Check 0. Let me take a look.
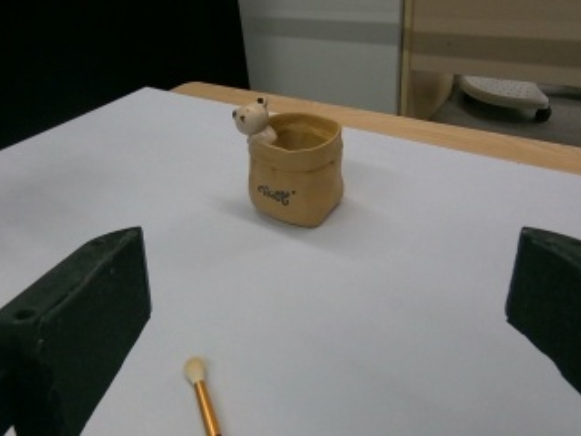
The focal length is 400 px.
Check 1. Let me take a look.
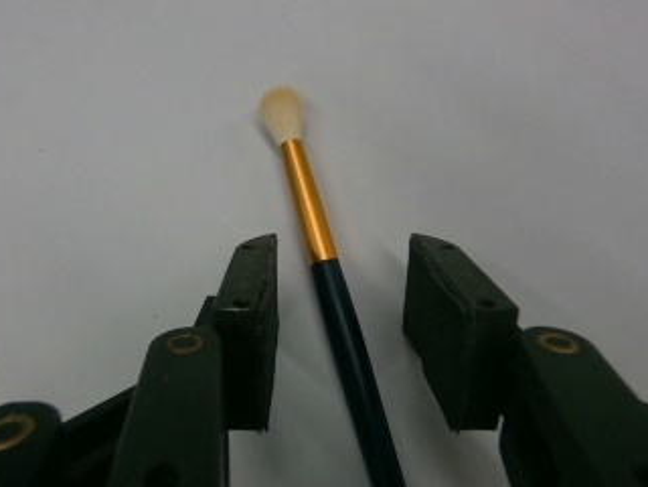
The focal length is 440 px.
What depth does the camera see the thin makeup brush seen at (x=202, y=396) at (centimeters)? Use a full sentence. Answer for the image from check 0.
Looking through the camera, the thin makeup brush seen at (x=202, y=396) is about 22.4 cm away.
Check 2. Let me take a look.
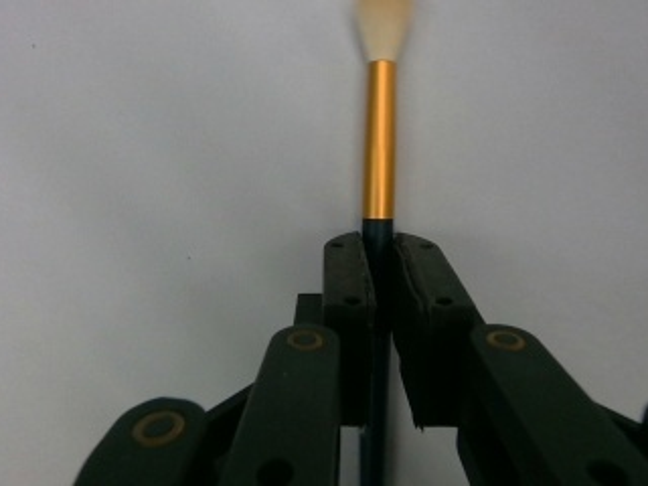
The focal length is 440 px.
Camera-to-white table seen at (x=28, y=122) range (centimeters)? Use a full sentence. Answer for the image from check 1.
From the lens, the white table seen at (x=28, y=122) is about 12.6 cm away.
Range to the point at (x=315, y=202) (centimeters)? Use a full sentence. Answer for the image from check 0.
In camera coordinates, the point at (x=315, y=202) has a depth of 32.5 cm.
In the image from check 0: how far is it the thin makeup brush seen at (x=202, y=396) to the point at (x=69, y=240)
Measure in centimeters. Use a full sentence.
The Euclidean distance from the thin makeup brush seen at (x=202, y=396) to the point at (x=69, y=240) measures 22.4 cm.
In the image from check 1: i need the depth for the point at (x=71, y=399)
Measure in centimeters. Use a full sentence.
The point at (x=71, y=399) appears at a camera distance of 10.1 cm.
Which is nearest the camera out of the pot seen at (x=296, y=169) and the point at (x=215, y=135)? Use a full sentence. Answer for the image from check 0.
In the depth comparison of the pot seen at (x=296, y=169) and the point at (x=215, y=135), the closer one is the pot seen at (x=296, y=169).
